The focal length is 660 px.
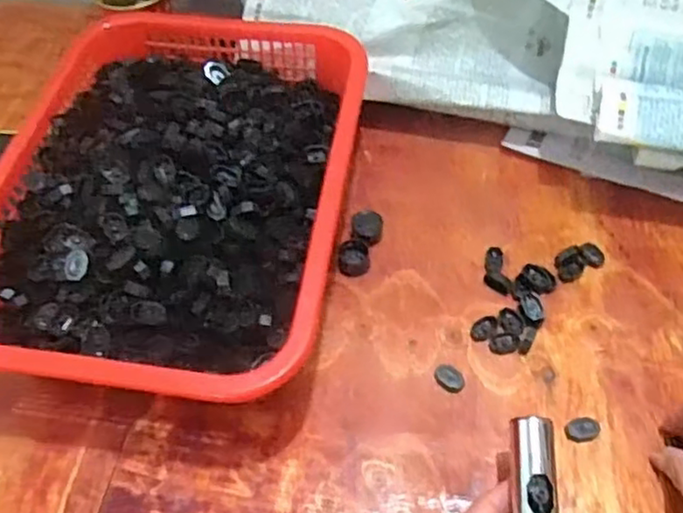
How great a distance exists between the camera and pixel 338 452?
0.45 m

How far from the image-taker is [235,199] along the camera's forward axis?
1.488ft

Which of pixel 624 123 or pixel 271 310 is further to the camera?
pixel 624 123

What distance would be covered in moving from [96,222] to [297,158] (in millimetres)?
151

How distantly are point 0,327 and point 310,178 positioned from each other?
23.5cm

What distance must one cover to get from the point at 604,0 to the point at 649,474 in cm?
35.7

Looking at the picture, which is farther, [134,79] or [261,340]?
[134,79]

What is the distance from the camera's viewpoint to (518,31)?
59.7 centimetres

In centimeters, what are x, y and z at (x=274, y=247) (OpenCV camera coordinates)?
(-4.5, -0.6, 44.7)

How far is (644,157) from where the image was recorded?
490 mm

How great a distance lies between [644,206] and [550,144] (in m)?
0.10

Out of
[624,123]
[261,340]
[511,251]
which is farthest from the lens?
[511,251]

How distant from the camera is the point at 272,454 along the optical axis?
17.67 inches

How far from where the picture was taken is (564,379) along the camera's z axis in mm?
465

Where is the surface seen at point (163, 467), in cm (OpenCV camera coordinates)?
(-12.0, 14.2, 45.0)

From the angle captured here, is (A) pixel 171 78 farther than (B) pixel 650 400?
Yes

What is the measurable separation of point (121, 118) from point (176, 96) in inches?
1.79

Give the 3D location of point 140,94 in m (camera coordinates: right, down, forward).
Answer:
(-0.158, -0.127, 0.524)

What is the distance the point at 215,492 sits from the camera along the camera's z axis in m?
0.44

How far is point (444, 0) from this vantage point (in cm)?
56.7

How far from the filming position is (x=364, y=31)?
0.57m

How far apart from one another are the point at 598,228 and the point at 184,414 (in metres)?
0.35

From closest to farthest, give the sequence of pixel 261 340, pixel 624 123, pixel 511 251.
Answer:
1. pixel 261 340
2. pixel 624 123
3. pixel 511 251
